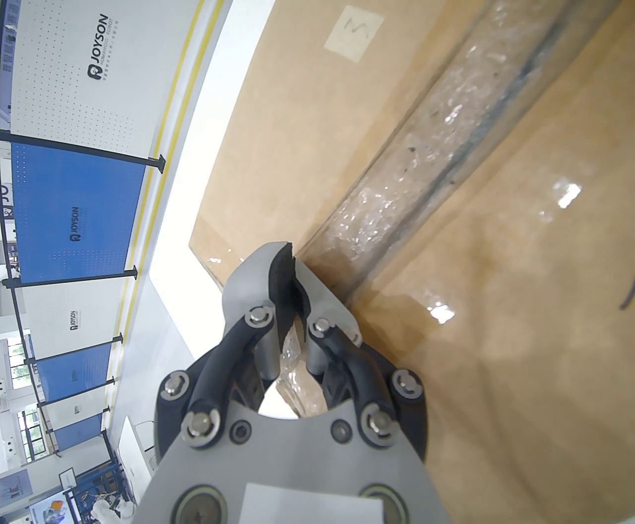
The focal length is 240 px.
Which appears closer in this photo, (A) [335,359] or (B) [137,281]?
(A) [335,359]

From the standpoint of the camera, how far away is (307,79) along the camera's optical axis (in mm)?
113

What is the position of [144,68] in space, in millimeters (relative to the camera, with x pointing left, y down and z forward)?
(1187, -1489, 1671)

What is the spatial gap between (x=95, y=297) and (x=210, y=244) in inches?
140.65

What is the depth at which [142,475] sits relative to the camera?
1.508m

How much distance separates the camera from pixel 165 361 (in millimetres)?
2605

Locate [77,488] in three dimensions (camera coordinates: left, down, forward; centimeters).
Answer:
(379.9, 381.5, 345.3)

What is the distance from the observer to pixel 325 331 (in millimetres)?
84

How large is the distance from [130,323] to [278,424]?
391.7 cm

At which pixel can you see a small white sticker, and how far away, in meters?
(353,30), 0.097 meters

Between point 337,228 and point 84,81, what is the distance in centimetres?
240.8

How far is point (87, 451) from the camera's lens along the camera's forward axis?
414.3 cm

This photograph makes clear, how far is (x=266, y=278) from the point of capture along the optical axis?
0.099m

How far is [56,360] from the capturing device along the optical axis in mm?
2902

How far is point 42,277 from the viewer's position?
2.197 meters

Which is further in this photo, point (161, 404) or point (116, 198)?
point (116, 198)

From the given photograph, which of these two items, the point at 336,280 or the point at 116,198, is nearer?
the point at 336,280

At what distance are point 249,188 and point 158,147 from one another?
2.609m
